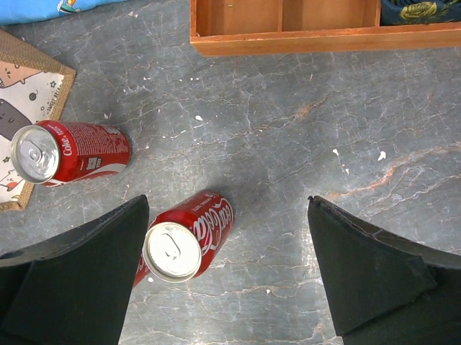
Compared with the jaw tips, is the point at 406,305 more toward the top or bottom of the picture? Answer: bottom
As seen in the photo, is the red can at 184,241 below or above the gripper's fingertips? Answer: below
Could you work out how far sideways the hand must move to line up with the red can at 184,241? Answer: 3.7 cm to the left
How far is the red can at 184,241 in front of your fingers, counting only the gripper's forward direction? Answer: 2.3 cm
